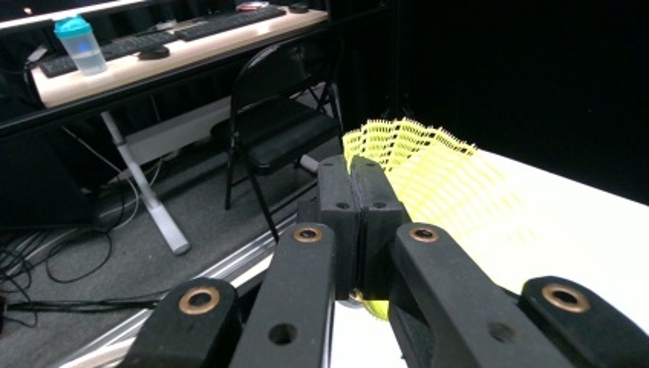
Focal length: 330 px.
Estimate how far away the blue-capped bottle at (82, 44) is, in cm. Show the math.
Real span: about 8.8 cm
Edges: (67, 52), (96, 38)
Span in pixels = sqrt((96 - 67)^2 + (52 - 38)^2) = 32 px
Depth = focal length * real span / span in pixels = 330 * 8.8 / 32 = 90.8 cm
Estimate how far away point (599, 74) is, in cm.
89.7
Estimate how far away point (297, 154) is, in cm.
118.8
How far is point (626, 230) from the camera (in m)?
0.445
